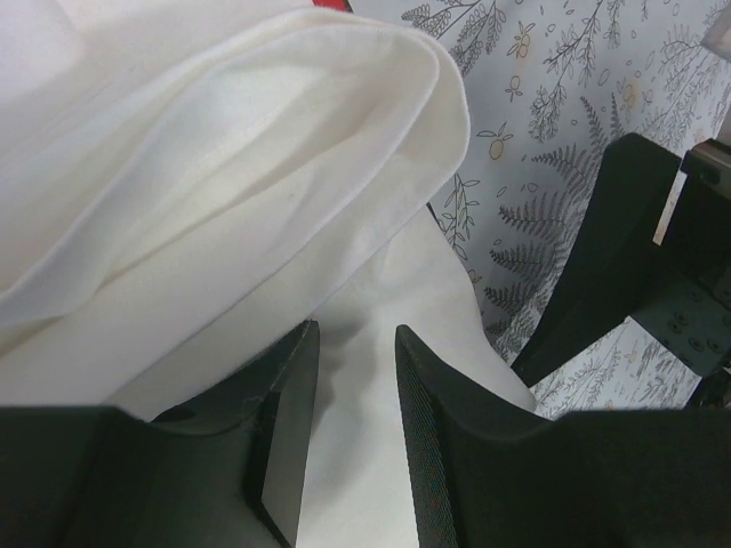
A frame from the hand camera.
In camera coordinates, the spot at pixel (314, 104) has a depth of 5.2 in.
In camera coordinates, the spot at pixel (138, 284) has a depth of 4.3 in.
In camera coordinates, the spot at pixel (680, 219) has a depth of 6.4 in.
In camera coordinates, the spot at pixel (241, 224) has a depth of 4.7 in.
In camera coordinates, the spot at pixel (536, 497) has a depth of 1.5 in.
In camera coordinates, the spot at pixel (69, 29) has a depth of 3.7 in.
